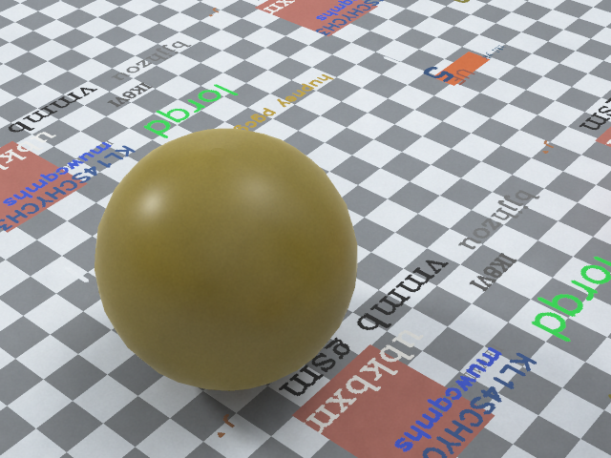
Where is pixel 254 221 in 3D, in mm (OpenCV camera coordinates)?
(-13, -2, 263)

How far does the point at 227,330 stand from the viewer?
26.5 cm

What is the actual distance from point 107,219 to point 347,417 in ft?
0.284

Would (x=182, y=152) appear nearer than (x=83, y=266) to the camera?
Yes

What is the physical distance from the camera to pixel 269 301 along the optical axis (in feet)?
0.867

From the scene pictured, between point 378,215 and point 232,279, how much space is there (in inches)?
4.62

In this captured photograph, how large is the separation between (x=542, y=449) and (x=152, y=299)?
4.44 inches

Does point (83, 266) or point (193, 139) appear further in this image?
point (83, 266)

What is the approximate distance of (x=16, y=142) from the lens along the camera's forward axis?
40.9cm

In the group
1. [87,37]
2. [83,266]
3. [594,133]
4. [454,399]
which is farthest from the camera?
[87,37]

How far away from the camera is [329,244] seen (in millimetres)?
274

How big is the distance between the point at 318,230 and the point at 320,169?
0.084 feet

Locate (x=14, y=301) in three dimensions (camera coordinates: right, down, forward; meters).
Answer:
(-0.092, 0.023, 0.339)

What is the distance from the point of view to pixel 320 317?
276mm

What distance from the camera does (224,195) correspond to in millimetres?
265

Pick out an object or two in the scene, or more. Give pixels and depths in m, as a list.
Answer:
- ball [225, 260]: 0.261 m

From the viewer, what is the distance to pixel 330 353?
31.8 centimetres

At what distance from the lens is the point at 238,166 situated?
0.887 feet
